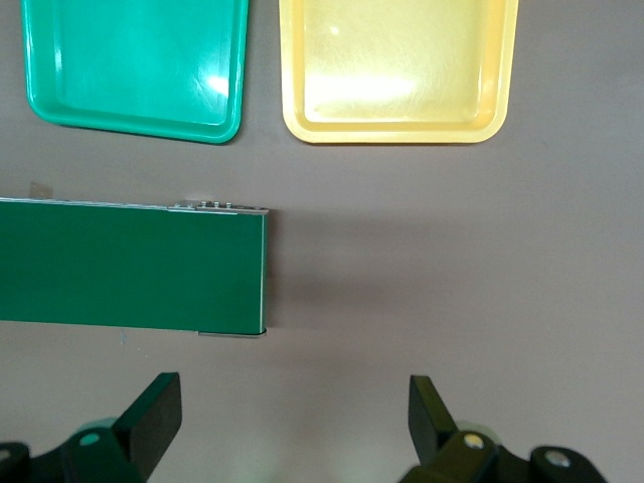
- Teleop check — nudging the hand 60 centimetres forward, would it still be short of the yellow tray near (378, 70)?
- nope
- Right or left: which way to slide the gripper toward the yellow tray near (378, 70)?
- right
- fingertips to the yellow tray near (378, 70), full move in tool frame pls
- right by 8.0 centimetres, up by 23.1 centimetres, forward by 33.4 centimetres
